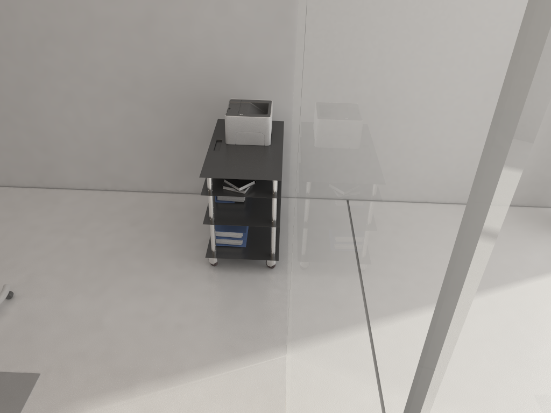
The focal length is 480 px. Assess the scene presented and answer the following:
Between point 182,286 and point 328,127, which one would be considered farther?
point 182,286

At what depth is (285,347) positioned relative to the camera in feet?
10.4

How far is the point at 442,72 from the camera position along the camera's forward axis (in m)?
0.22

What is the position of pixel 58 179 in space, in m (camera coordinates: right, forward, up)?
(-2.10, 4.63, 0.26)

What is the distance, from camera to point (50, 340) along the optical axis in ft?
10.4

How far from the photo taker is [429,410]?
220mm

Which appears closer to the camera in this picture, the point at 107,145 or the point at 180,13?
the point at 180,13

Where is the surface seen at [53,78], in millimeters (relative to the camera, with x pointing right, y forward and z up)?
(-1887, 4057, 1087)

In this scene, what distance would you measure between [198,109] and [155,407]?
8.07 feet

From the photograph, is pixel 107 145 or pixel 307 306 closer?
pixel 307 306

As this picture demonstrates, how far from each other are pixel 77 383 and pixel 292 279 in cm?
159

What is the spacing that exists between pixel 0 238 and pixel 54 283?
836 millimetres

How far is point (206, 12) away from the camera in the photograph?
3.72 meters

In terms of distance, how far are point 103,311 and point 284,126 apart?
213cm

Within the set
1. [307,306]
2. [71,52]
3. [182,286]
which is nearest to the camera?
[307,306]

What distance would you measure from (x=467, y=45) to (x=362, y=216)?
0.24 meters

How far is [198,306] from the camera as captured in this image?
3439 millimetres

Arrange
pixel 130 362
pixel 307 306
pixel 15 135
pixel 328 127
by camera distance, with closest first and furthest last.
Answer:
1. pixel 328 127
2. pixel 307 306
3. pixel 130 362
4. pixel 15 135

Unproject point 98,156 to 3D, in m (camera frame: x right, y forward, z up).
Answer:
(-1.66, 4.47, 0.47)

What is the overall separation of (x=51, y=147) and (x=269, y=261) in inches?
93.1

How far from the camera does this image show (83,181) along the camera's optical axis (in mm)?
4632

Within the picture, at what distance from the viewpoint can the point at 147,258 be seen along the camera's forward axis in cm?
385

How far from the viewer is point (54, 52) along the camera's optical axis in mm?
3931
